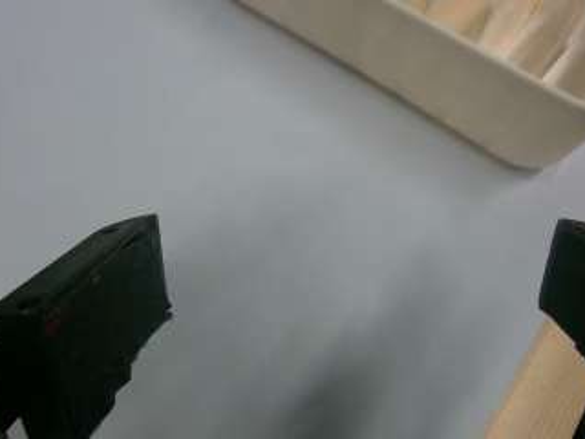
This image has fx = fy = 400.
The estimated depth of pixel (542, 68) from the camera is 217mm.
A string stretched from pixel (28, 127) to pixel (366, 236) would measure 159mm.
The real-world distance between pixel (295, 306) and pixel (375, 176) is approximately 72mm.
Relative to the camera, pixel (295, 306) sits at a depth of 151mm.
Pixel (499, 375) is at a depth of 142mm.
Seen from the camera, pixel (366, 236) lies at a depth of 167mm.
